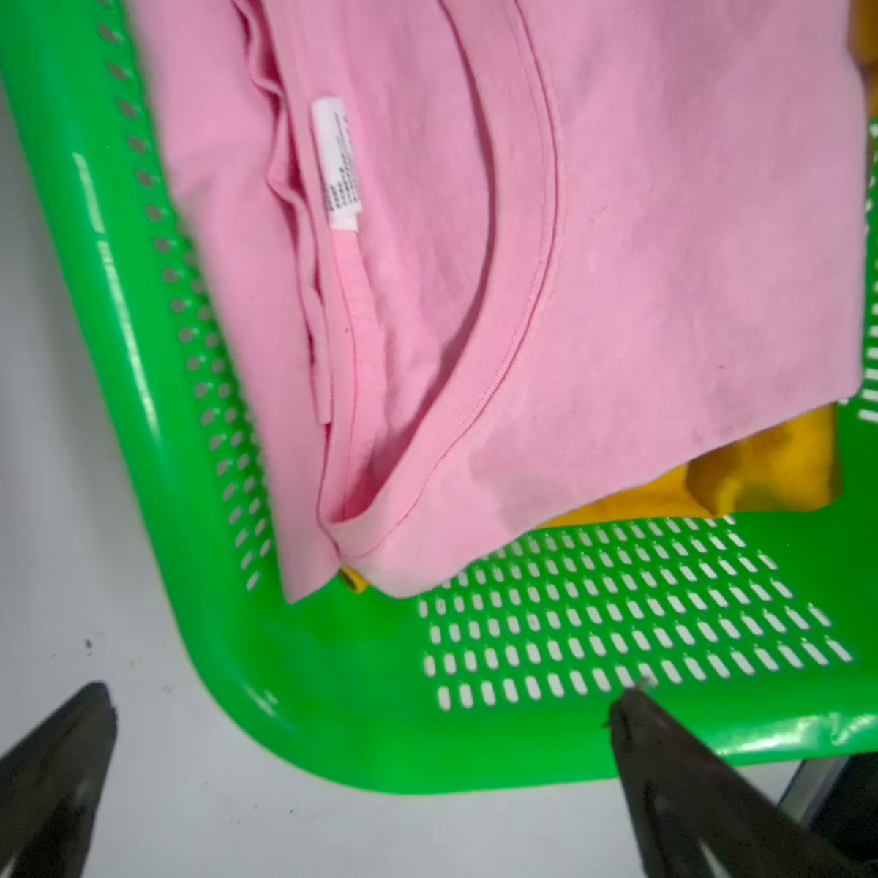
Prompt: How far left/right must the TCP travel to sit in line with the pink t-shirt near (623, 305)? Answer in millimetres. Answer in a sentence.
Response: Lining my fingers up with the pink t-shirt near (623, 305) takes a sideways move of 84 millimetres to the right.

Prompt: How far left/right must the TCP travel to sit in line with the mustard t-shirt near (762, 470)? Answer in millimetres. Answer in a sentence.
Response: Lining my fingers up with the mustard t-shirt near (762, 470) takes a sideways move of 148 millimetres to the right.

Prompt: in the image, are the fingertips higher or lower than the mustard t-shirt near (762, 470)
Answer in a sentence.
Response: In the image, the fingertips appear lower than the mustard t-shirt near (762, 470).

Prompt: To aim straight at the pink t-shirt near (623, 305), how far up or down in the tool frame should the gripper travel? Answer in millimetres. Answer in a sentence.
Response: To bring the jaws onto the pink t-shirt near (623, 305) vertically in the wrist view, the gripper should travel 49 millimetres up.

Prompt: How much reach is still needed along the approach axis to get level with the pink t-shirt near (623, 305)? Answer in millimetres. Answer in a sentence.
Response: Looking down the gripper's axis, the fingertips are behind the pink t-shirt near (623, 305) by 100 millimetres.

